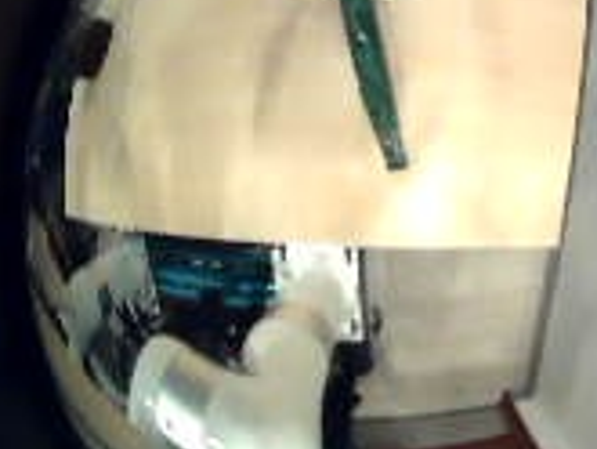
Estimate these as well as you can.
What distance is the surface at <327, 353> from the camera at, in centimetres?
~31.9 centimetres
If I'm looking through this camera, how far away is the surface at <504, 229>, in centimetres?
~31.0 centimetres
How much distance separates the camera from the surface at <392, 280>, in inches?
~44.3 inches
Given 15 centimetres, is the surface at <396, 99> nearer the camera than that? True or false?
False
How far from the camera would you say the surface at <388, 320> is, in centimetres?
~117.9 centimetres
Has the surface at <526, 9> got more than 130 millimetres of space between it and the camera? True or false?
True
